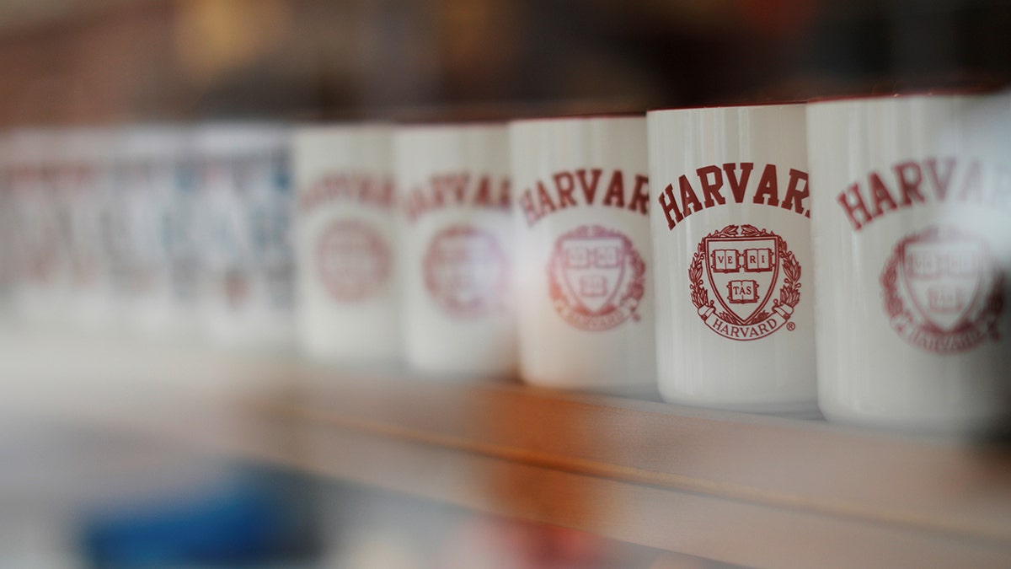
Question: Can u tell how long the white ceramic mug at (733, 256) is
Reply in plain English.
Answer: 11.2 cm end to end.

